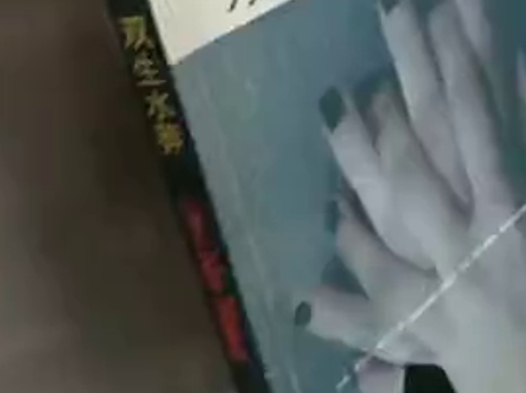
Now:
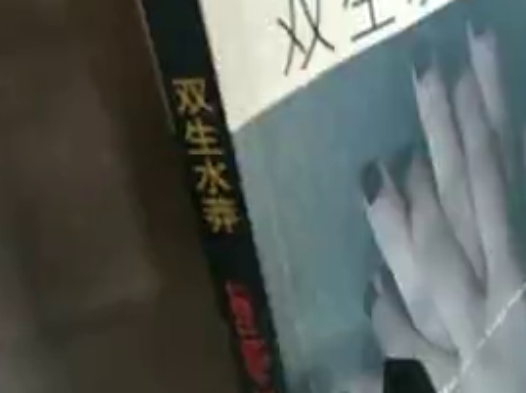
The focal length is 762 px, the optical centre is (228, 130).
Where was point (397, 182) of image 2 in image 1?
[362, 109]
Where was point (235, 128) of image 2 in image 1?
[175, 61]
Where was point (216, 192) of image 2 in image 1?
[163, 118]
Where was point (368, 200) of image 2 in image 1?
[329, 126]
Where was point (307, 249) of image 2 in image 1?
[260, 171]
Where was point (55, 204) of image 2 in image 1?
[46, 130]
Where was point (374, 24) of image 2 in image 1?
out of view
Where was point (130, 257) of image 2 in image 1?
[119, 178]
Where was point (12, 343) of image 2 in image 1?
[13, 251]
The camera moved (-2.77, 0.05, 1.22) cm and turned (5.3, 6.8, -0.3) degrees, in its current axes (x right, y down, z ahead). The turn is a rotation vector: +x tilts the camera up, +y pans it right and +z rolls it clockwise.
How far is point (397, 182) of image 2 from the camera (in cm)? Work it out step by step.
Match in image 1: (362, 109)
Lens distortion: small
Without the rotation = (362, 109) rotated by (-5.3, -6.8, 0.3) degrees = (270, 180)
Shift in x = 270 - 397 = -127 px
Pixels from centre = 270 - 228 = 42 px
Depth = (focal length * move right - pixels from centre * move ahead) / shift = (762 * (-2.77) - 42 * 1.22) / (-127) = (-2110.74 - 51.24) / (-127) = -2161.98 / (-127) = 17.0 cm
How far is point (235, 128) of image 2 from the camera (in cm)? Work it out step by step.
Match in image 1: (175, 61)
Lens distortion: small
Without the rotation = (175, 61) rotated by (-5.3, -6.8, 0.3) degrees = (83, 131)
Shift in x = 83 - 235 = -152 px
Pixels from centre = 83 - 228 = -145 px
Depth = (focal length * move right - pixels from centre * move ahead) / shift = (762 * (-2.77) - (-145) * 1.22) / (-152) = (-2110.74 - (-176.9)) / (-152) = -1933.84 / (-152) = 12.7 cm
